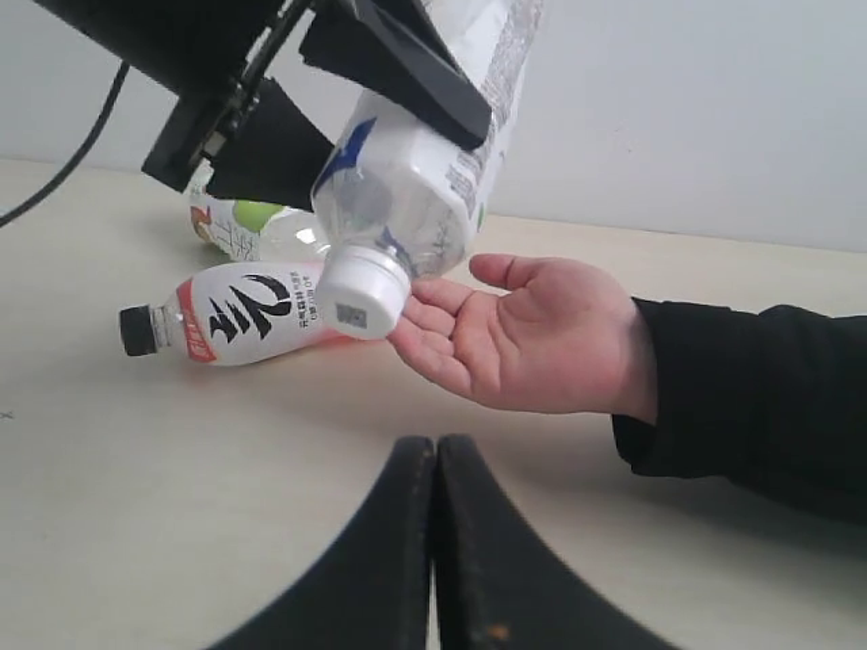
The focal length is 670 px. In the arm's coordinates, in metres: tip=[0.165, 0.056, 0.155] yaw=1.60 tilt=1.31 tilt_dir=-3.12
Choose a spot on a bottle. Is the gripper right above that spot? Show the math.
Bottle: at (398, 192)
Spot straight below the gripper: below the image
Gap right in the image: about -0.011 m
Gap up in the image: about 0.120 m
Image right, in the arm's axes = (cos(yaw), sin(yaw)) = (cos(1.60), sin(1.60)) = (-0.029, 1.000)
Image up, in the arm's axes = (-sin(yaw), cos(yaw)) = (-1.000, -0.029)
Move = gap right * image right + gap up * image up = -0.011 * (-0.029, 1.000) + 0.120 * (-1.000, -0.029) = (-0.120, -0.014) m
Target = tip + move = (0.165, 0.056) + (-0.120, -0.014) = (0.045, 0.042) m
Length of the move = sqrt((-0.120)^2 + (-0.014)^2) = 0.121 m
Lined up (within 0.02 m)? 0.121 >= 0.02, so no
